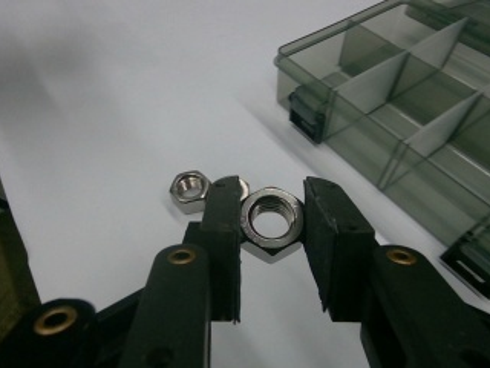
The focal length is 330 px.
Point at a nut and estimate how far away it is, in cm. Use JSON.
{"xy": [189, 187], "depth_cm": 18.8}
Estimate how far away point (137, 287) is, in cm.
16.4
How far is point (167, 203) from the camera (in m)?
0.19
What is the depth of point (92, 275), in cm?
16.7
